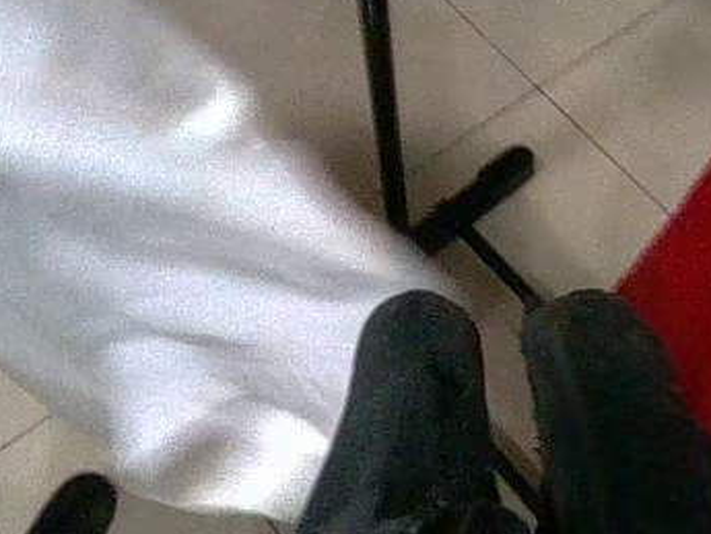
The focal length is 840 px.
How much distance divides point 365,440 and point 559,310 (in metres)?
0.029

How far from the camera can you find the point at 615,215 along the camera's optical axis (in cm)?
90.1

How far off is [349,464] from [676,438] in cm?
2.7

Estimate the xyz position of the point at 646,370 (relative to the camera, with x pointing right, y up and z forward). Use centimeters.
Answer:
(2.7, -0.9, 7.3)

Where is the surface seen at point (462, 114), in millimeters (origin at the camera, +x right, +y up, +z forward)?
(129, 181, 973)

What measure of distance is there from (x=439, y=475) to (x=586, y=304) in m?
0.032

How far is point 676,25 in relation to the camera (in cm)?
98.3

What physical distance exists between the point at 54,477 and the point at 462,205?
503 mm

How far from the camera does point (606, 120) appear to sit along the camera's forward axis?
94.5 centimetres

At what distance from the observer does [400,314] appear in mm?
91

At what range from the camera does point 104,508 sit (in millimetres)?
841

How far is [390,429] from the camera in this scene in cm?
6.9

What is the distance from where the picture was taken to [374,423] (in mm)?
70

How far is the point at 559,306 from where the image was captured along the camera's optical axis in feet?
0.287

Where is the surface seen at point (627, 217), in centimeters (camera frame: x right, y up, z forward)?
(30.7, 5.6, 89.9)

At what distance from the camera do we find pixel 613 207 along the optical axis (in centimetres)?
90.5

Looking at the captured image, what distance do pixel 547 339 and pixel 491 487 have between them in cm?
2.0
